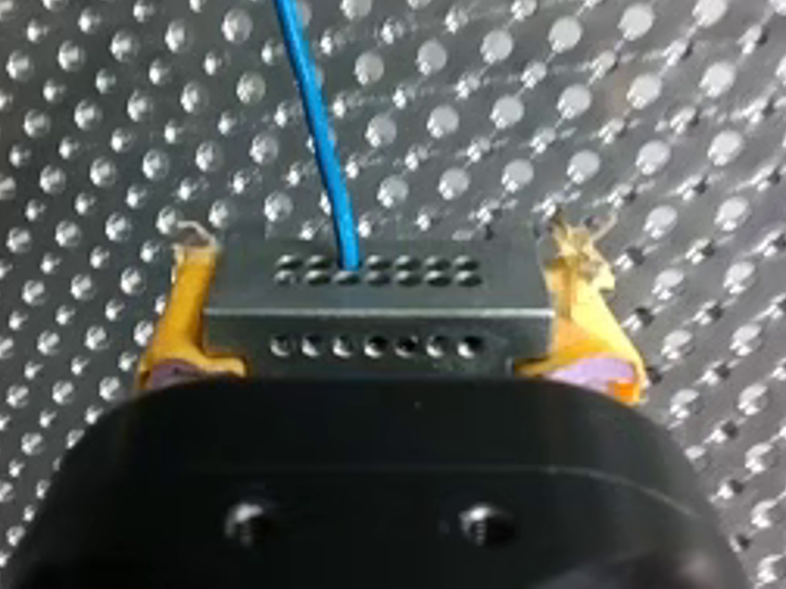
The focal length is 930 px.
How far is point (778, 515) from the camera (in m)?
0.298
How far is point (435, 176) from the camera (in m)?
0.294
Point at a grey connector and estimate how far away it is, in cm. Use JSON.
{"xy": [372, 325], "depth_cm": 11.4}
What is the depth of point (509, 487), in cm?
7.5
